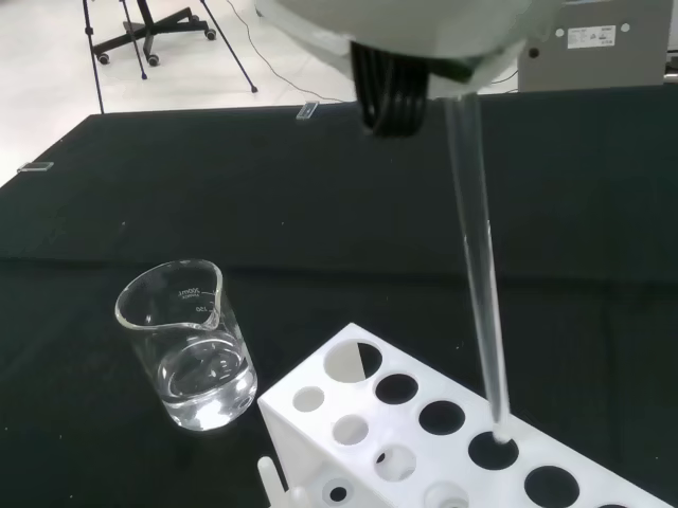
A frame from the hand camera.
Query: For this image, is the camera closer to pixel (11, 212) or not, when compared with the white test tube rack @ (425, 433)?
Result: No
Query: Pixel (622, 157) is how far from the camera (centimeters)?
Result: 62.1
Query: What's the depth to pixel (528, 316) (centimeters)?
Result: 47.3
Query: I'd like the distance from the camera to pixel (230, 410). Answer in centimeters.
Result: 43.8
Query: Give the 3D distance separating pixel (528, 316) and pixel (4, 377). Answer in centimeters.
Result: 41.1
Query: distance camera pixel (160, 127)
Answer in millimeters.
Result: 875
